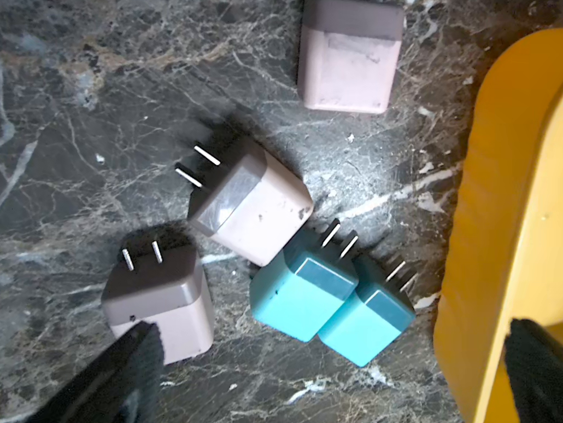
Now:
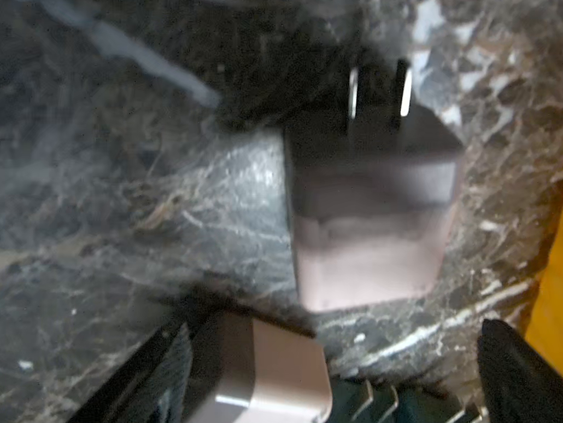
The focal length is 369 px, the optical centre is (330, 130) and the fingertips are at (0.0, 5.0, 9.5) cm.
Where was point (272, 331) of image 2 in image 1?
[275, 159]
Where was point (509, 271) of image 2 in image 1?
[438, 156]
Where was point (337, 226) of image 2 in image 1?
[333, 37]
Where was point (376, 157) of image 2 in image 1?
[358, 0]
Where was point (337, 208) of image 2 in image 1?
[334, 25]
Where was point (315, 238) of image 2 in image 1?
[320, 44]
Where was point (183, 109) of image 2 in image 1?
out of view
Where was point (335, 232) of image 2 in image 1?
[332, 42]
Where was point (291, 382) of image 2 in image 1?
[288, 180]
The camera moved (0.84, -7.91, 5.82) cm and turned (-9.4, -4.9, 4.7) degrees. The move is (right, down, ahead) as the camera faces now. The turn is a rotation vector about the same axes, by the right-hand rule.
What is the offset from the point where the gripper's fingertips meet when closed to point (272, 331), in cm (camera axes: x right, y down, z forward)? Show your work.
In image 1: (275, 159)
Lens distortion: small
Without the rotation = (275, 159) rotated by (9.4, 4.9, -4.7) degrees = (307, 101)
Shift in y = 101 - 331 = -230 px
Pixels from centre = 101 - 130 = -29 px
Depth = (focal length * move down - pixels from centre * move ahead) / shift = (369 * (-7.91) - (-29) * 5.82) / (-230) = (-2918.79 - (-168.78)) / (-230) = -2750.01 / (-230) = 12.0 cm
Right of the camera ~ -1.9 cm
Down from the camera ~ 6.2 cm
From the fingertips = (right, down, depth) - fingertips = (-1.9, 6.2, 12.0) - (0.0, 5.0, 9.5) = (-1.9, 1.2, 2.5) cm
Between the fingers? no
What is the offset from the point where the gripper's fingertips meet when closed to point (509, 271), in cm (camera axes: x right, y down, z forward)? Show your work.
In image 1: (438, 156)
Lens distortion: small
Without the rotation = (438, 156) rotated by (9.4, 4.9, -4.7) degrees = (473, 85)
Shift in y = 85 - 271 = -186 px
Pixels from centre = 85 - 130 = -45 px
Depth = (focal length * move down - pixels from centre * move ahead) / shift = (369 * (-7.91) - (-45) * 5.82) / (-186) = (-2918.79 - (-261.9)) / (-186) = -2656.89 / (-186) = 14.3 cm
Right of the camera ~ 7.0 cm
Down from the camera ~ 5.2 cm
From the fingertips = (right, down, depth) - fingertips = (7.0, 5.2, 14.3) - (0.0, 5.0, 9.5) = (7.0, 0.2, 4.8) cm
Between the fingers? no
